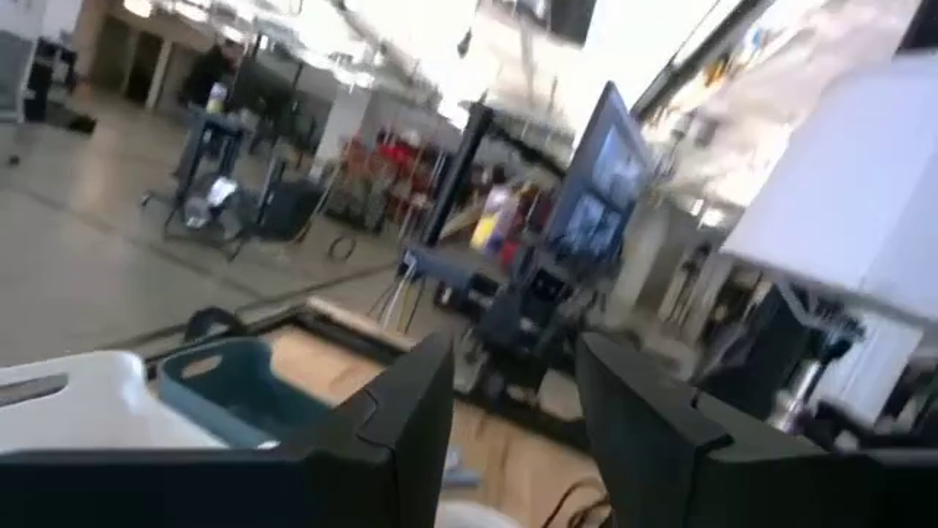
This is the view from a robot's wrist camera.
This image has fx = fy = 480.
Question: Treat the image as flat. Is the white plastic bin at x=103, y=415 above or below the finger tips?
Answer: below

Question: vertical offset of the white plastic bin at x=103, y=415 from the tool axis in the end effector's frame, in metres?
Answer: 0.195 metres down

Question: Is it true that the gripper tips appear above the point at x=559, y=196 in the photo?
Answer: no

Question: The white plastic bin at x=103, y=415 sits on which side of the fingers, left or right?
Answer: left

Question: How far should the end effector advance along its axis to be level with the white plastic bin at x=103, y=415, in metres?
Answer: 0.231 metres

